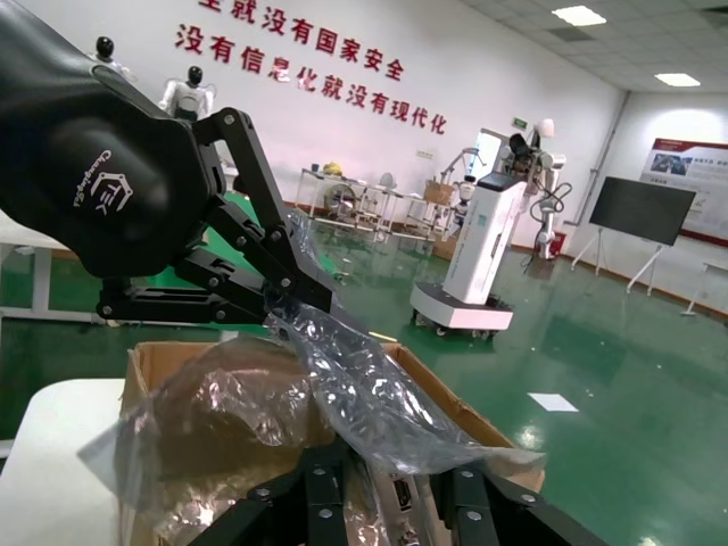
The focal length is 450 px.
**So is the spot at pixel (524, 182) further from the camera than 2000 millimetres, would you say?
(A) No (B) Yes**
B

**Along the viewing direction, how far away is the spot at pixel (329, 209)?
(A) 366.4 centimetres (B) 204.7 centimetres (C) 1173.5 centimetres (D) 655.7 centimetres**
D

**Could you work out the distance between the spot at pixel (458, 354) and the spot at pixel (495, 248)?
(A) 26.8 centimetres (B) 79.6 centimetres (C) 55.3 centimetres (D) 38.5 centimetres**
B

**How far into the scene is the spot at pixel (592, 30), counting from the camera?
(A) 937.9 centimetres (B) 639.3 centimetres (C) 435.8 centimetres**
B

